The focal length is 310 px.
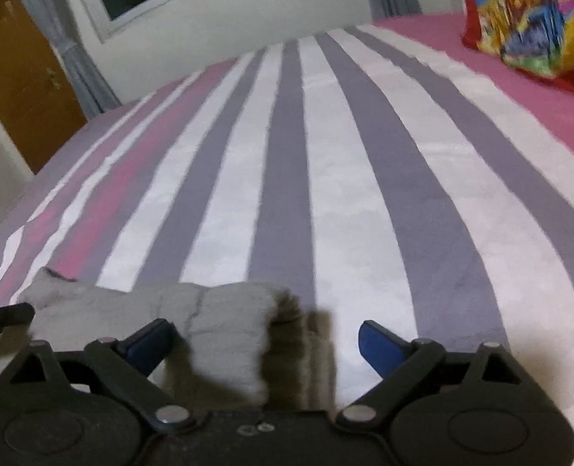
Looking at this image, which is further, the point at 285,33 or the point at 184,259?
the point at 285,33

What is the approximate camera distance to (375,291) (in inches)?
7.18

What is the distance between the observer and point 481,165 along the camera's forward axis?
23.3 cm

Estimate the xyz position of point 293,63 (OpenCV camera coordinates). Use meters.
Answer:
(0.020, -0.374, 0.632)

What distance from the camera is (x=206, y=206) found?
1.001 ft

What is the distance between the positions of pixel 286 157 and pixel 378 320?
0.208 metres

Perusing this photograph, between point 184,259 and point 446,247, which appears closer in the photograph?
point 446,247

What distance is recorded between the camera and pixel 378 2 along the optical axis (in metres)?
1.332

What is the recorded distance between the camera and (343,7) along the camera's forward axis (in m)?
1.417

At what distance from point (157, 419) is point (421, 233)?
0.639 ft

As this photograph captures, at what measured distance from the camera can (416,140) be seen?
282 millimetres

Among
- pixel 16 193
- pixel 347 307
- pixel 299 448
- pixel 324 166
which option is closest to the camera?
pixel 299 448

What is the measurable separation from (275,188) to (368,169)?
86 mm

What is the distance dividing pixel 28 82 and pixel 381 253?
7.680 ft

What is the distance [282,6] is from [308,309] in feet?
5.857

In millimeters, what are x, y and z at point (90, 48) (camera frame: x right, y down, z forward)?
(-1186, -1175, 1449)

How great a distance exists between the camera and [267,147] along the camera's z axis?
0.355m

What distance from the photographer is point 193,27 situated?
4.823 feet

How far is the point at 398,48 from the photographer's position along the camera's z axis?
1.797ft

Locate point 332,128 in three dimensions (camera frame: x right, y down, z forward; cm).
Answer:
(5.2, -11.6, 34.0)

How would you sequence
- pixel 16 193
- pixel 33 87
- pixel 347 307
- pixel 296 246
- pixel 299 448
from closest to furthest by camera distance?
pixel 299 448
pixel 347 307
pixel 296 246
pixel 33 87
pixel 16 193

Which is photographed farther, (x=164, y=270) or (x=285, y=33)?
(x=285, y=33)

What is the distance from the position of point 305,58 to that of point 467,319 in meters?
0.662
